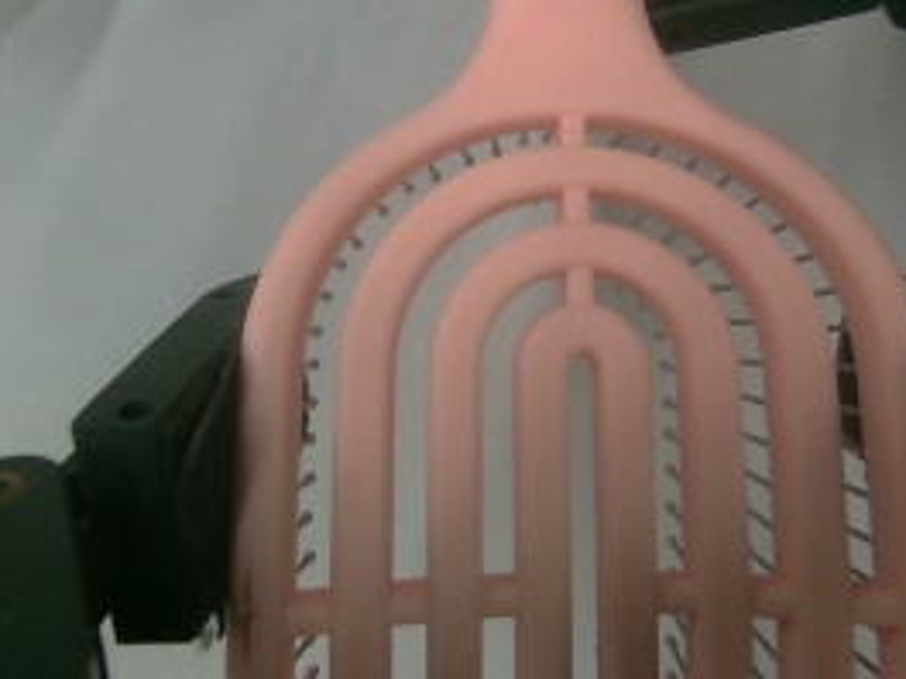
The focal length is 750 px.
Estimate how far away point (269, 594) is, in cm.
6.8
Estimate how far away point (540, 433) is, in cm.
7.0
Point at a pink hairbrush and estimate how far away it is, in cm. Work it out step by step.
Position in the image: (640, 207)
Endpoints: (265, 267), (897, 267)
Span in pixels = 897 - 265 = 632 px
Real span ≈ 6.3 cm
Distance = focal length · real span / span in pixels = 750 · 6.3 / 632 = 7.5 cm
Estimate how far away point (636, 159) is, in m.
0.08
